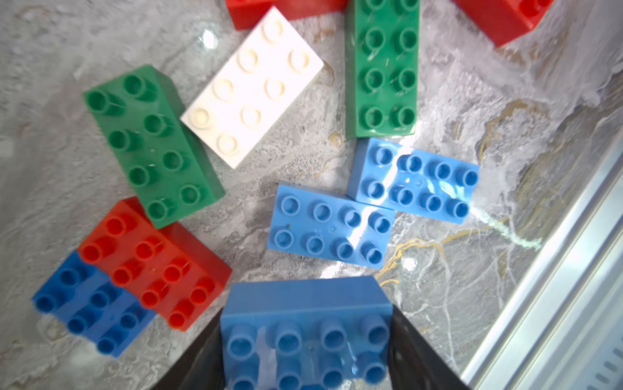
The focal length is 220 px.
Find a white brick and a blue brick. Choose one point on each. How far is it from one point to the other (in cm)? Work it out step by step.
White brick: pixel (252, 87), depth ≈ 10.0 cm
Blue brick: pixel (305, 337), depth ≈ 8.1 cm
Gap in the image plane ≈ 9.8 cm
Depth gap = 10.0 − 8.1 = 1.9 cm
Straight-line distance = √(gap in the image plane² + depth gap²) = √(9.8² + 1.9²) = 10.0 cm
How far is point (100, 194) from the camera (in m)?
0.118
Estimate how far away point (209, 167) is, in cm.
11.4
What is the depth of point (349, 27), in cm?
11.0
